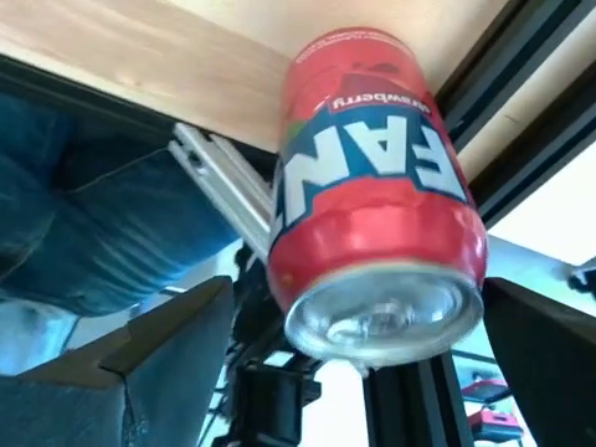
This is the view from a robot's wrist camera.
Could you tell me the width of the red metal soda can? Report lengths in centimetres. 6.0 centimetres
